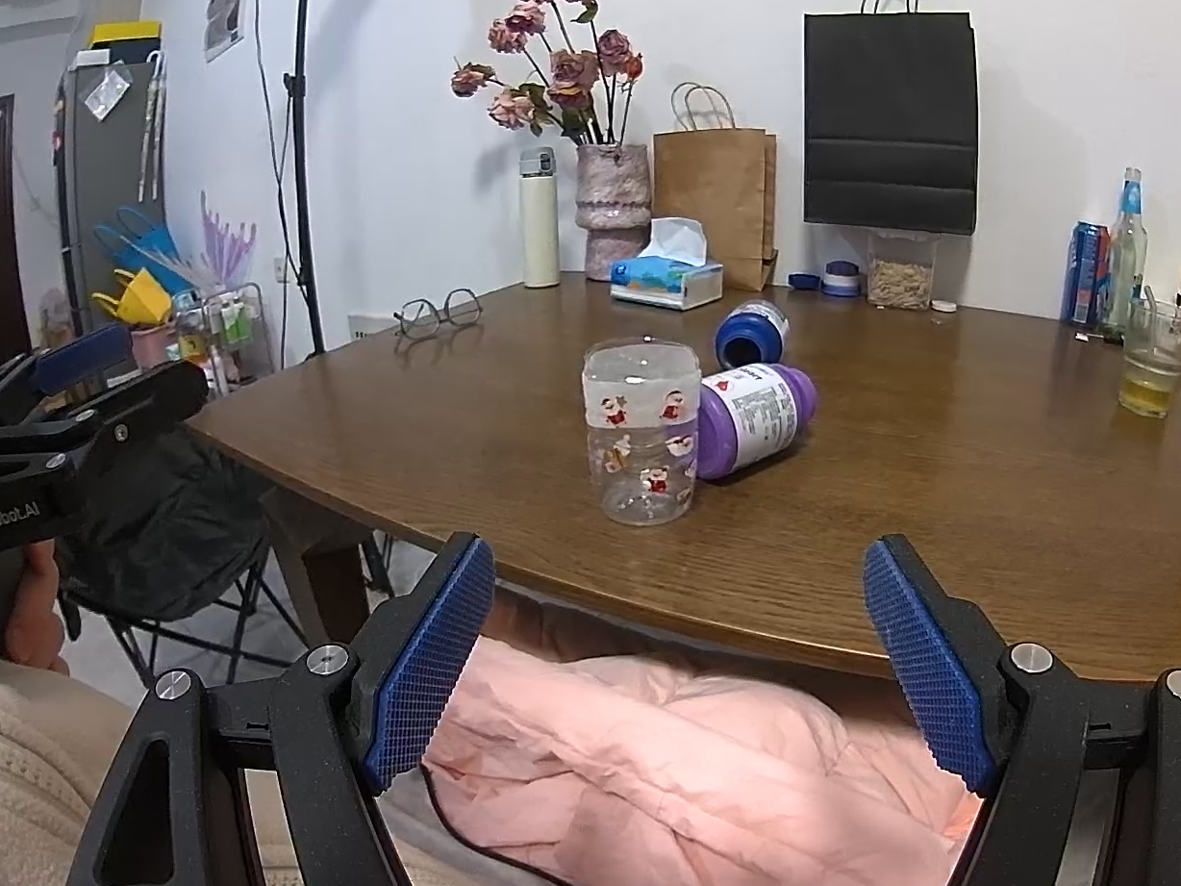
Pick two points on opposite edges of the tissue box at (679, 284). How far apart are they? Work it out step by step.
Actual span: about 16.3 cm
Opposite edges: (611, 278), (723, 288)
Span in pixels = sqrt((723 - 611)^2 + (288 - 278)^2) = 112 px
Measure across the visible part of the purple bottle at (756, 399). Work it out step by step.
Actual span: about 6.2 cm
Opposite edges: (756, 364), (756, 459)
Span in pixels = 459 - 364 = 95 px
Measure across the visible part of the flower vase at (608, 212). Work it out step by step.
Actual span: about 12.6 cm
Opposite edges: (576, 212), (650, 212)
Span in pixels = 650 - 576 = 74 px
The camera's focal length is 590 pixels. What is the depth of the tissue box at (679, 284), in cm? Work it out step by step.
Depth = focal length * actual span / span in pixels = 590 * 16.3 / 112 = 85.9 cm
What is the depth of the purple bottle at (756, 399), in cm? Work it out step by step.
Depth = focal length * actual span / span in pixels = 590 * 6.2 / 95 = 38.5 cm
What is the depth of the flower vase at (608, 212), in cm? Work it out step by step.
Depth = focal length * actual span / span in pixels = 590 * 12.6 / 74 = 100.5 cm
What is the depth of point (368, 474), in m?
0.374
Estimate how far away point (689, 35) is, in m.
0.909
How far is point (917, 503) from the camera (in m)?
0.341
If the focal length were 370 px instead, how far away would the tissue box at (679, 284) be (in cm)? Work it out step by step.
Depth = focal length * actual span / span in pixels = 370 * 16.3 / 112 = 53.8 cm
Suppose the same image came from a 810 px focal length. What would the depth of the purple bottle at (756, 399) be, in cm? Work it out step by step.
Depth = focal length * actual span / span in pixels = 810 * 6.2 / 95 = 52.9 cm
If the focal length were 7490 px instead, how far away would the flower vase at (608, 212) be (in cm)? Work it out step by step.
Depth = focal length * actual span / span in pixels = 7490 * 12.6 / 74 = 1275.3 cm
